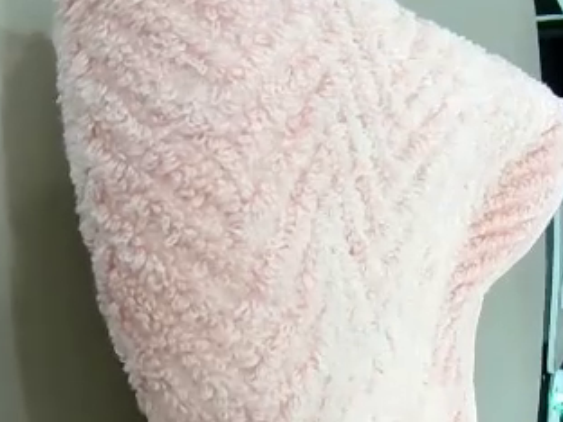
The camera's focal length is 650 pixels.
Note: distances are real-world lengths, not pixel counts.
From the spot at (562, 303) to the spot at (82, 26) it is 1.59 meters.
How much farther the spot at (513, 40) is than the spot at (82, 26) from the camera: 0.48 meters.
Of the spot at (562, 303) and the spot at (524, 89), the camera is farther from the spot at (562, 303).
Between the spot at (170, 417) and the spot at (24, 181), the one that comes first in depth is the spot at (170, 417).
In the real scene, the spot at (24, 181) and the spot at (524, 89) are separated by 0.15 meters, point to point.
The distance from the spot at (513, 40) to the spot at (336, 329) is 0.55 meters.
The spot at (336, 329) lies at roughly 0.11 meters from the camera.
